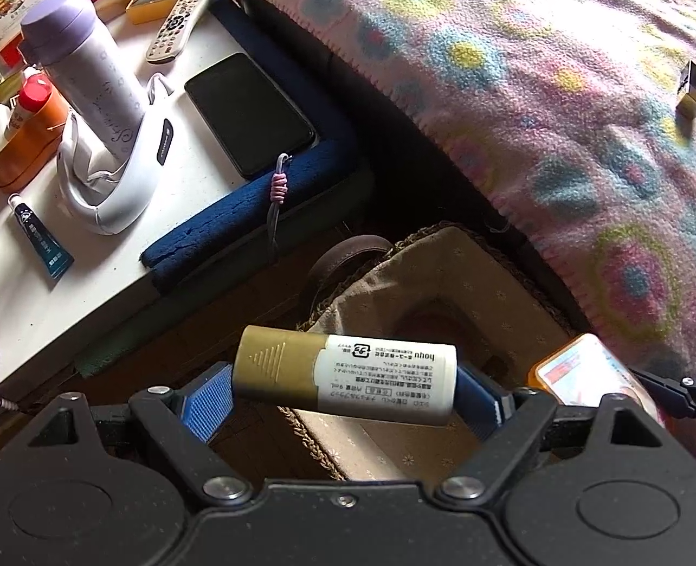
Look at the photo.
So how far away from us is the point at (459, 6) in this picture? Approximately 27.9cm.
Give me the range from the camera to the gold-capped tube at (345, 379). It's 13.0cm away.
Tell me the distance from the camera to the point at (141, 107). About 30.4cm from the camera.
